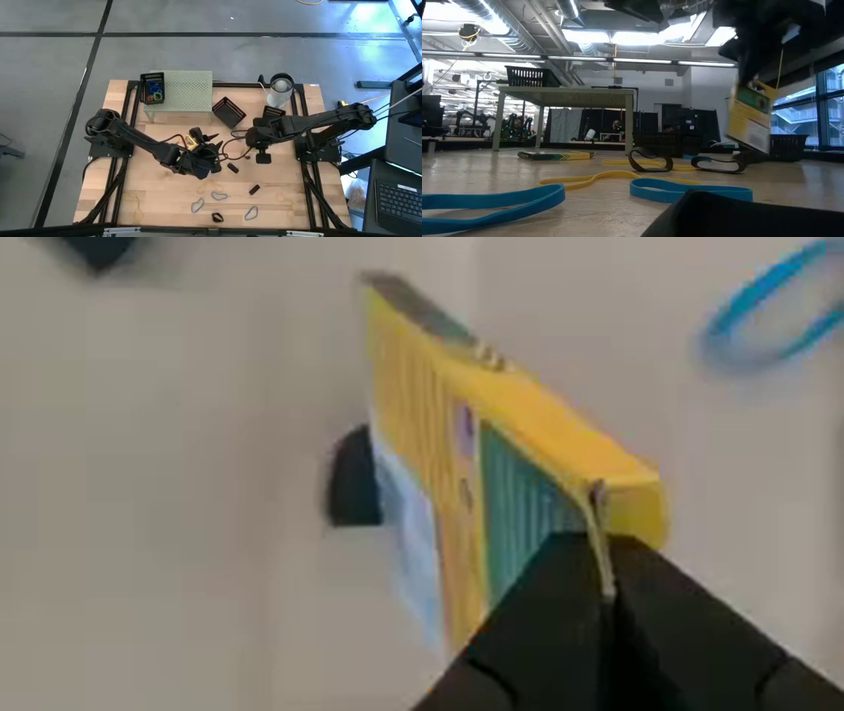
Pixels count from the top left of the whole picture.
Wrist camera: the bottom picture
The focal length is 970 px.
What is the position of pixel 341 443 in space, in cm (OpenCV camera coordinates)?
(-1.9, -0.8, 23.7)

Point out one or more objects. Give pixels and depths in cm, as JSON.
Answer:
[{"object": "yellow-green crayon box", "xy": [469, 492], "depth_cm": 14.0}]

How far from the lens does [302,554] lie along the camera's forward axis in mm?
240

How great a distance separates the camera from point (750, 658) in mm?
74

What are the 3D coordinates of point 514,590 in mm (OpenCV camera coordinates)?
(9, 10, 88)

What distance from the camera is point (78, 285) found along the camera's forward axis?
23.4 cm

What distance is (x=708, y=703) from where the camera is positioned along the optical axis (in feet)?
0.224

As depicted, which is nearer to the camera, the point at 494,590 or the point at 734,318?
the point at 494,590

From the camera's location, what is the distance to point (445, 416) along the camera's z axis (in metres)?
0.145

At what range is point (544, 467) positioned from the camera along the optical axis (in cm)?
11.0

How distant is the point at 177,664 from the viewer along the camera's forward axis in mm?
242

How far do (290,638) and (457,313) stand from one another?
89 millimetres

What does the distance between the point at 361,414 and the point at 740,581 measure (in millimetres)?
104

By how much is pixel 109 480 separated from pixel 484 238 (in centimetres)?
10.7

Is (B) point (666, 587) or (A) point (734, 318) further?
(A) point (734, 318)

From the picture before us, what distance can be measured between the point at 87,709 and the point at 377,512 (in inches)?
3.28

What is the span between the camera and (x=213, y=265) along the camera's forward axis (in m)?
0.234
